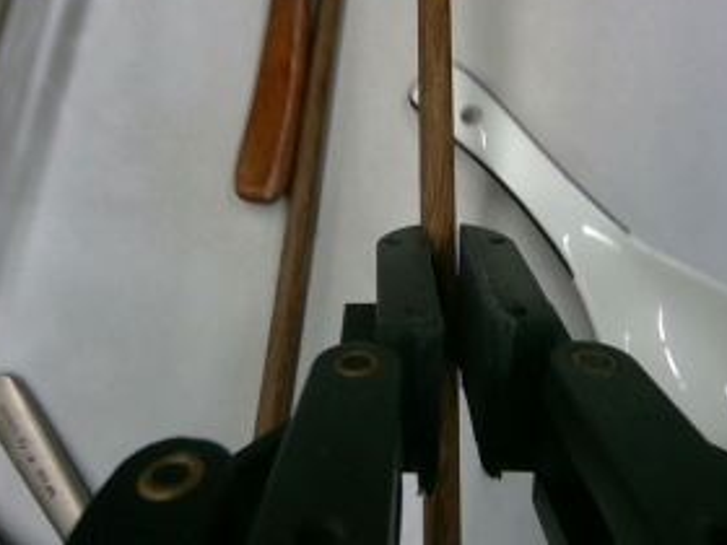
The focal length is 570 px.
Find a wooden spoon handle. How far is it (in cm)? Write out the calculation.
Position in the image: (266, 159)
Opposite edges: (262, 58), (305, 66)
Span in pixels = √((305 - 262)² + (66 - 58)²) = 44 px
True span ≈ 1.3 cm
Depth = focal length × true span / span in pixels = 570 × 1.3 / 44 = 16.8 cm
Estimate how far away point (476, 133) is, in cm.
15.7
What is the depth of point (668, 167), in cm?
15.4
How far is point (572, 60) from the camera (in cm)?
15.9
